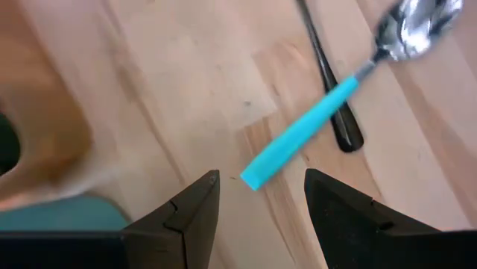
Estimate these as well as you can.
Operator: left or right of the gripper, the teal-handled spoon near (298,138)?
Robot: Right
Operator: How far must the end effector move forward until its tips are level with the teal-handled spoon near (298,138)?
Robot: 7.3cm
